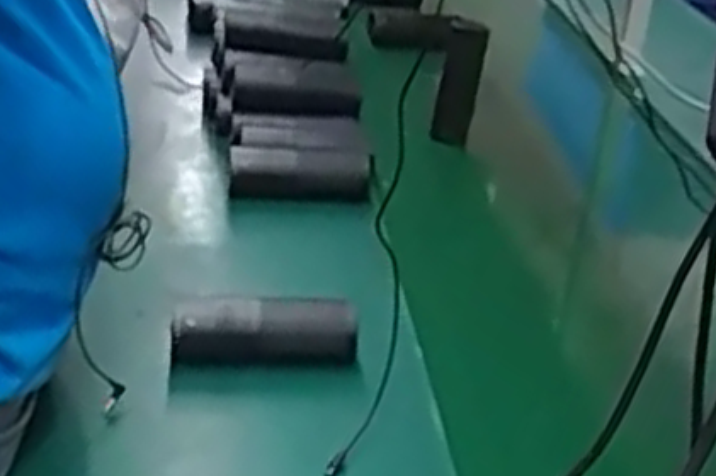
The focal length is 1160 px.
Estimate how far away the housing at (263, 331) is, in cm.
102.7
